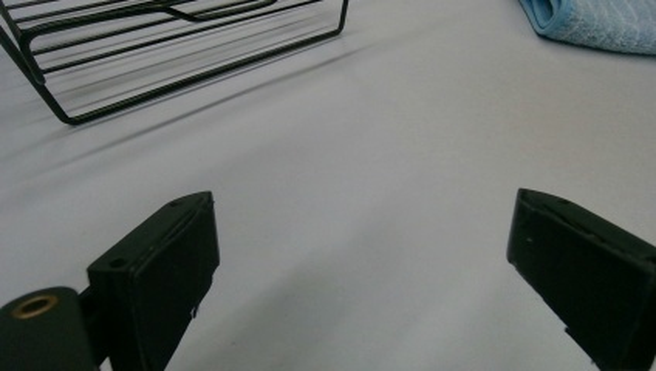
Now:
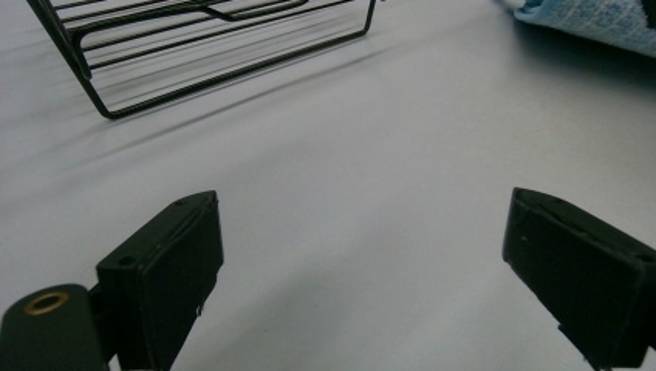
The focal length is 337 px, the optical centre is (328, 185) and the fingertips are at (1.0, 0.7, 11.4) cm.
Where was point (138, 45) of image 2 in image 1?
[100, 47]
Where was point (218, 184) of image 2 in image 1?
[201, 186]
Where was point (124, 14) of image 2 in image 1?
[83, 14]
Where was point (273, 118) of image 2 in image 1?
[245, 120]
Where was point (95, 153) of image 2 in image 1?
[54, 161]
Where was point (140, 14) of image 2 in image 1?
[100, 14]
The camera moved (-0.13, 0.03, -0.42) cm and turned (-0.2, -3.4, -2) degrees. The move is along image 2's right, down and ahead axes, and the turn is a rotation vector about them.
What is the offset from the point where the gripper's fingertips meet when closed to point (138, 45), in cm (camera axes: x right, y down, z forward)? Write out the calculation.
Same point in image 1: (100, 47)
Lens distortion: small
With the camera's turn undone = (100, 47) rotated by (0.2, 3.4, 2) degrees = (132, 43)
Parallax in x = 132 − 138 = -6 px, too small to triangulate
Depth by eye ≈ 24.2 cm
Right of the camera ≈ -13.8 cm
Down from the camera ≈ -10.2 cm
Offset = (right, down, depth) − fingertips = (-13.8, -10.2, 24.2) − (1.0, 0.7, 11.4) = (-14.8, -10.9, 12.8) cm
Would closing now pinch that exact spot? no
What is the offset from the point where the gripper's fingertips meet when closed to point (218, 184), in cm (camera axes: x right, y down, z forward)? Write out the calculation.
Same point in image 1: (201, 186)
Lens distortion: small
With the camera's turn undone = (201, 186) rotated by (0.2, 3.4, 2) degrees = (223, 181)
Parallax in x = 223 − 218 = 5 px, too small to triangulate
Depth by eye ≈ 17.1 cm
Right of the camera = (x − centre x) × depth ÷ focal length = (218 − 328) × 17.1 ÷ 337 = -5.6 cm
Down from the camera = (y − centre y) × depth ÷ focal length = (184 − 185) × 17.1 ÷ 337 = -0.1 cm
Offset = (right, down, depth) − fingertips = (-5.6, -0.1, 17.1) − (1.0, 0.7, 11.4) = (-6.6, -0.8, 5.7) cm
Would closing now pinch that exact spot? no
